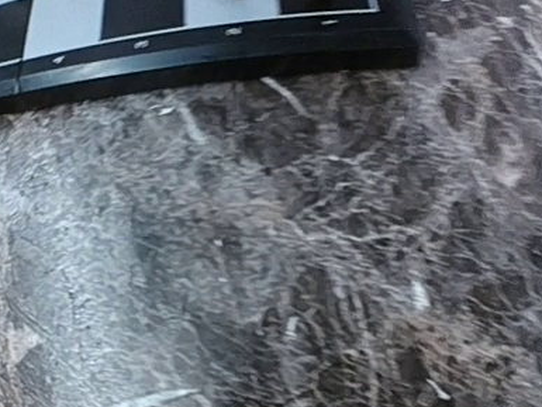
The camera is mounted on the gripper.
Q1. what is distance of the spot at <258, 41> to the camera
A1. 15.0 centimeters

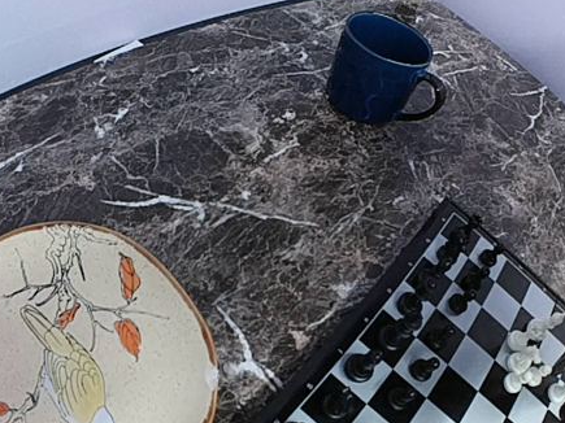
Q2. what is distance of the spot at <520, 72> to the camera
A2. 61.6 centimeters

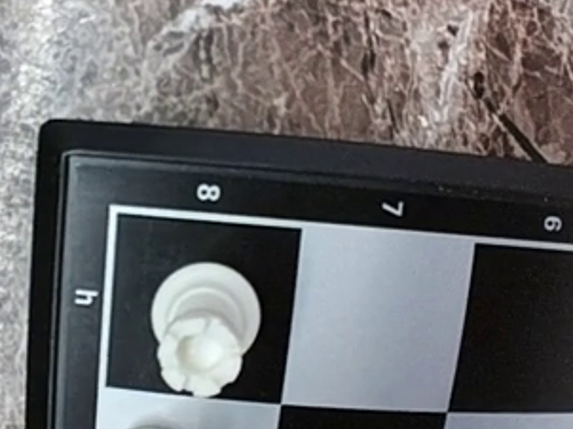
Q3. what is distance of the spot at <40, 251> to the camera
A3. 10.7 centimeters

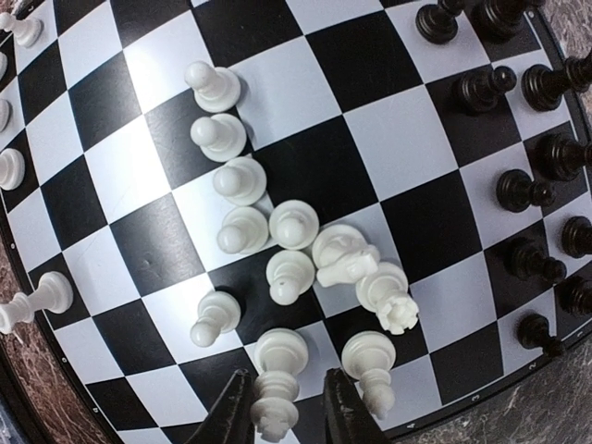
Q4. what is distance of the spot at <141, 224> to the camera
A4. 11.0 centimeters

